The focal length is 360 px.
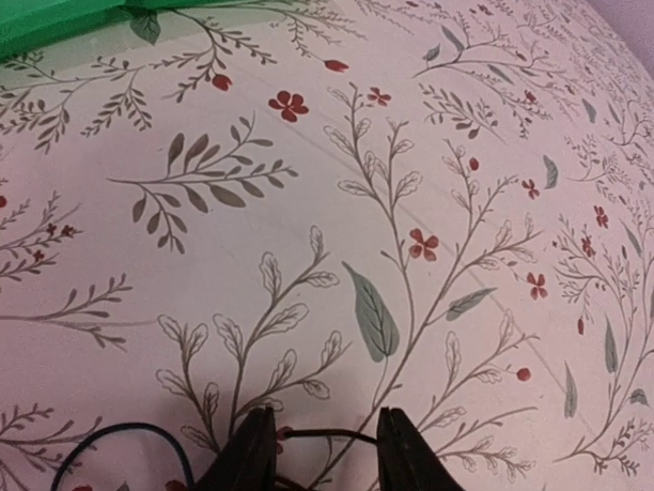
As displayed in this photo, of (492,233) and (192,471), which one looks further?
(492,233)

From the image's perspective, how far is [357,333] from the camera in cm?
11.7

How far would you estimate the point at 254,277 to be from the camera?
114 millimetres

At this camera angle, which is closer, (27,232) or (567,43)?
(27,232)

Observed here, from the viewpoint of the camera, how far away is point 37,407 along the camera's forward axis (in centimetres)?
7.9

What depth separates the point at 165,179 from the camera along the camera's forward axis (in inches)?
4.65

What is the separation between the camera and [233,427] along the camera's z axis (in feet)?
0.314

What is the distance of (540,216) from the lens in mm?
165

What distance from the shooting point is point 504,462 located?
11.2cm

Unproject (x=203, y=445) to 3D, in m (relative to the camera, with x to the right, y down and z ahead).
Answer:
(-0.036, 0.058, 0.091)

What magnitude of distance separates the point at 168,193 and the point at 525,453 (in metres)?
0.168

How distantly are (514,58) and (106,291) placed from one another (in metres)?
0.293

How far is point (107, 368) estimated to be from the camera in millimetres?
91

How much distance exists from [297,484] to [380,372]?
4.5 cm

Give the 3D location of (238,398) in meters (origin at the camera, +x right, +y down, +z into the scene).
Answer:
(-0.026, 0.045, 0.099)

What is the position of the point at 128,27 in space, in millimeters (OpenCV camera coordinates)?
(-98, -108, 140)

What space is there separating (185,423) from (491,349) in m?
0.111

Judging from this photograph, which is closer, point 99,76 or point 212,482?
point 212,482

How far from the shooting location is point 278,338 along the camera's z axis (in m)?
0.109

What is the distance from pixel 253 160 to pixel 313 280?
0.049 metres

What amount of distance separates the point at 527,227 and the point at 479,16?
0.198m

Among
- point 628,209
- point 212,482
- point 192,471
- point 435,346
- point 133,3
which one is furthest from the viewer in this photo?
point 628,209

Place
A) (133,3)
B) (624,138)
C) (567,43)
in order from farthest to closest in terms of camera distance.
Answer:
(567,43) > (624,138) > (133,3)
